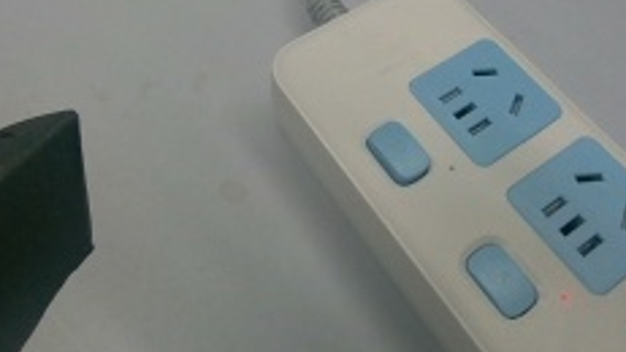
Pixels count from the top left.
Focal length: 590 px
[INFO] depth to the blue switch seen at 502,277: 14.7 cm
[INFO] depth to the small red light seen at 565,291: 14.5 cm
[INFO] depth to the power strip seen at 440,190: 15.9 cm
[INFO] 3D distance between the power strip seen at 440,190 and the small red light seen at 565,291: 3.9 cm
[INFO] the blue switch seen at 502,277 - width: 1.1 cm
